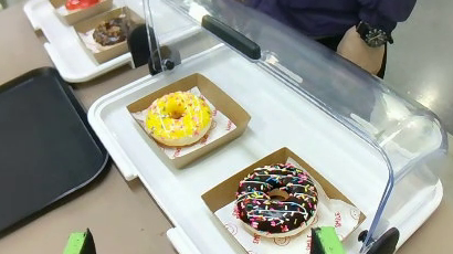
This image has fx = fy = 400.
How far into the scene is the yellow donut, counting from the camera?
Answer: 55.9 cm
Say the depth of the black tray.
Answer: 57.7 cm
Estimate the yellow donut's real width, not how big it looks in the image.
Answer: 9.4 cm
